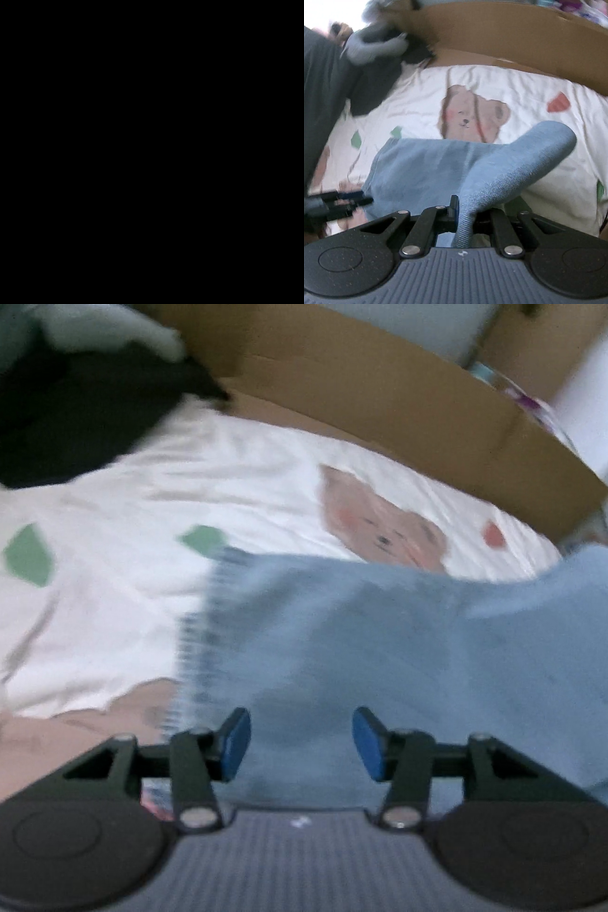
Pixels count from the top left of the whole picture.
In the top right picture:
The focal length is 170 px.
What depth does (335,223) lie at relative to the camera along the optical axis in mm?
436

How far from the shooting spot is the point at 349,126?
1.956ft

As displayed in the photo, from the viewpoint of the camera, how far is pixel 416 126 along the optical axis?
48.7cm

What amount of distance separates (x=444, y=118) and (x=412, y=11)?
49.9 cm

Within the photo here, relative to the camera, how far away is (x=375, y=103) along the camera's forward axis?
56.9 cm

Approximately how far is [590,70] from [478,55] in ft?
1.294

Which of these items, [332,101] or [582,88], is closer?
[582,88]

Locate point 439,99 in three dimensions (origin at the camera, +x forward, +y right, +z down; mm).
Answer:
(497, -49, -156)

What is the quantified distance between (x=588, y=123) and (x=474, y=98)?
0.310m

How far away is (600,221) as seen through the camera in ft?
0.781

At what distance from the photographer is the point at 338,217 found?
233 millimetres

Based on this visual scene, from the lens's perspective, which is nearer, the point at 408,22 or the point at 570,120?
the point at 570,120

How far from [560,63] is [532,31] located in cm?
12.1

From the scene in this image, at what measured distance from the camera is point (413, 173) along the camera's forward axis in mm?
388

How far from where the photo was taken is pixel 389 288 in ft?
0.114

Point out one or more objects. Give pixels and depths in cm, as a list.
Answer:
- sheet (590, 160): 29.8 cm
- blue garment (418, 168): 39.0 cm
- grey garment (372, 47): 51.3 cm
- brown cardboard box wall (535, 39): 36.9 cm

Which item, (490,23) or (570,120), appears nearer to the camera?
(570,120)

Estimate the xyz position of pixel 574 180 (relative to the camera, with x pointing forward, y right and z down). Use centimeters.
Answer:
(29.8, 24.9, 6.0)
